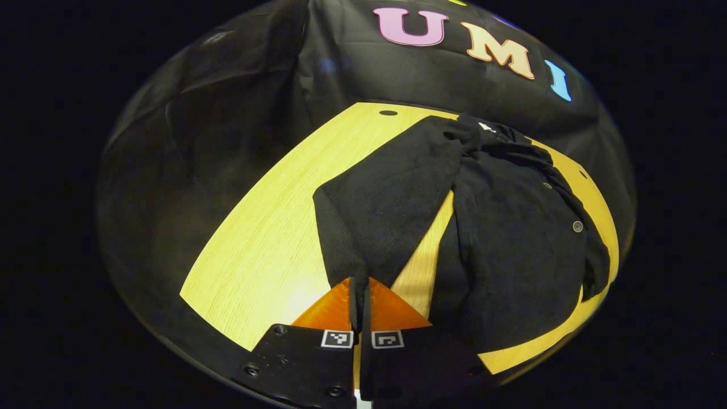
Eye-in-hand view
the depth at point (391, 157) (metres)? The depth is 0.252 metres.
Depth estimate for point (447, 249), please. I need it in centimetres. Estimated at 15.1 centimetres.
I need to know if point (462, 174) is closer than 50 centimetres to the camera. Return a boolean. true
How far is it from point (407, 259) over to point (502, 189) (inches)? That's roughly 6.9 inches.
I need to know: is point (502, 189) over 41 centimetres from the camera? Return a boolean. false
